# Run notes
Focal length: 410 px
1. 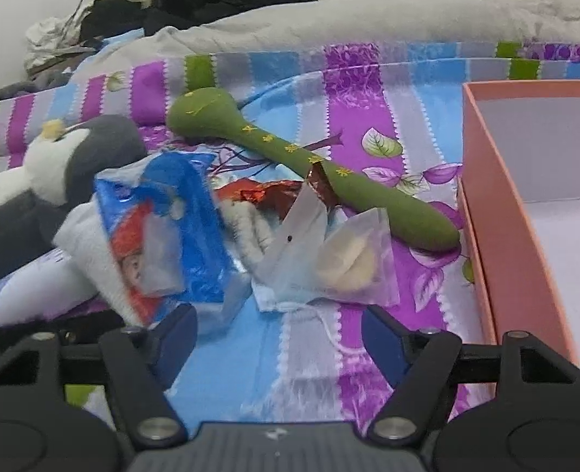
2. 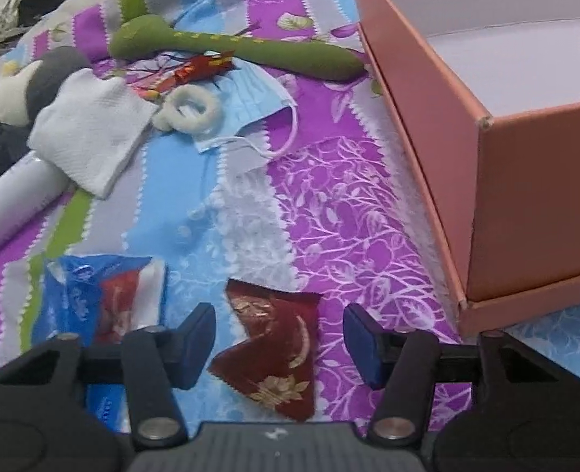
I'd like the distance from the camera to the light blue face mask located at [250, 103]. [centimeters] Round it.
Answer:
35 cm.
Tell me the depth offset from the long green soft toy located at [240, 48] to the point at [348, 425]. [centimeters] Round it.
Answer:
-34 cm.
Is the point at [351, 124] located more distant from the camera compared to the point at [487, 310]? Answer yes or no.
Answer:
Yes.
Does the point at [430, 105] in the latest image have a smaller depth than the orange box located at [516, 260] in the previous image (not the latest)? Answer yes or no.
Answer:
Yes.
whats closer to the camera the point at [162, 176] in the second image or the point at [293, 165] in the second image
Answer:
The point at [293, 165] in the second image.
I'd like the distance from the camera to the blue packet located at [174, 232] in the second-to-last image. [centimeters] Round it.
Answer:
30 cm.
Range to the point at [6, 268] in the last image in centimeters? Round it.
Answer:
30 cm.
